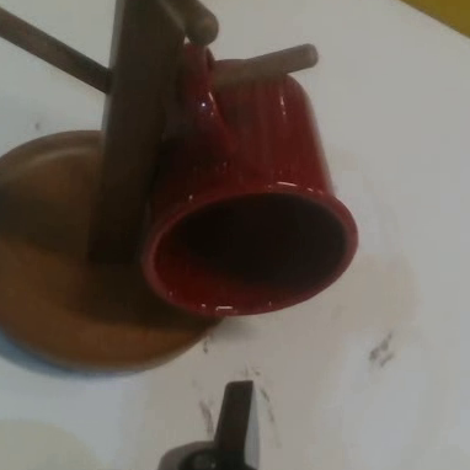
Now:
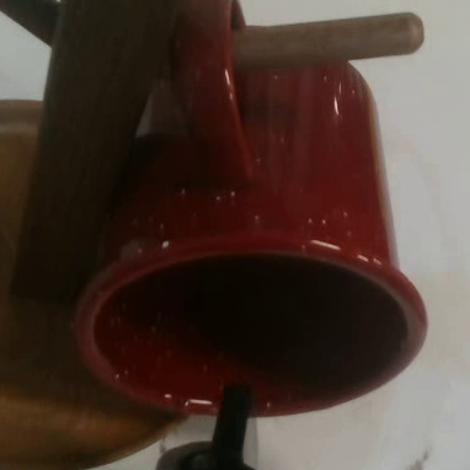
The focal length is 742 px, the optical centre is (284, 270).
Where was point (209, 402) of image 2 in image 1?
[231, 307]
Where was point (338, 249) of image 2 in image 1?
[294, 185]
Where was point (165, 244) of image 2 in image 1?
[190, 197]
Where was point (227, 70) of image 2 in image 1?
[209, 92]
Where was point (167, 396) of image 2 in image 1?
[203, 305]
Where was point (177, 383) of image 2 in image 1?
[209, 296]
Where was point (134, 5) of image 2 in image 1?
[157, 65]
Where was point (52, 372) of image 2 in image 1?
[124, 306]
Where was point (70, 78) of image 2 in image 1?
[123, 109]
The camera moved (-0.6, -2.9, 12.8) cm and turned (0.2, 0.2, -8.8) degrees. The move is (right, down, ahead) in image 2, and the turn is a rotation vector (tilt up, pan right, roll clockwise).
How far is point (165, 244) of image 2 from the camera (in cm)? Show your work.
Same point in image 1: (190, 197)
Lens distortion: small
Corrected for the turn = (190, 197) rotated by (-0.2, -0.2, 8.8) degrees = (199, 186)
Parallax in y = 186 - 244 = -58 px
Pixels from centre = 186 - 270 = -84 px
Depth = (focal length * move down - pixels from centre * move ahead) / parallax = (742 * (-2.9) - (-84) * 12.8) / (-58) = (-2151.8 - (-1075.2)) / (-58) = -1076.6 / (-58) = 18.6 cm
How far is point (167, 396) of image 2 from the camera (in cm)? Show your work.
Same point in image 1: (203, 305)
Lens distortion: small
Corrected for the turn = (203, 305) rotated by (-0.2, -0.2, 8.8) degrees = (196, 295)
Parallax in y = 295 - 396 = -101 px
Pixels from centre = 295 - 270 = 25 px
Depth = (focal length * move down - pixels from centre * move ahead) / parallax = (742 * (-2.9) - 25 * 12.8) / (-101) = (-2151.8 - 320) / (-101) = -2471.8 / (-101) = 24.5 cm
